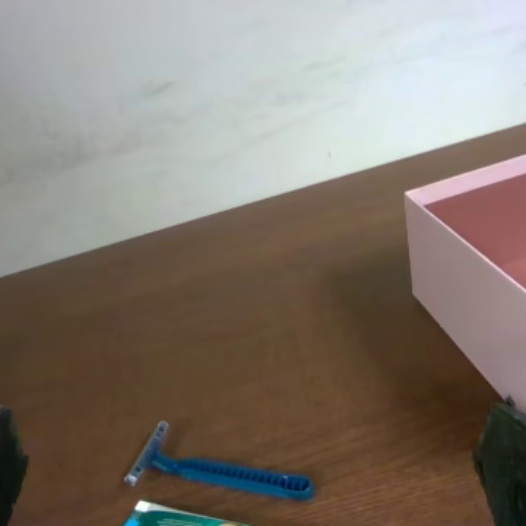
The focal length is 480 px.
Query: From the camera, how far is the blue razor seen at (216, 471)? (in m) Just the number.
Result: 0.288
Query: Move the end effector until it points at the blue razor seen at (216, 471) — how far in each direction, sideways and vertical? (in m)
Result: 0.022 to the left and 0.168 down
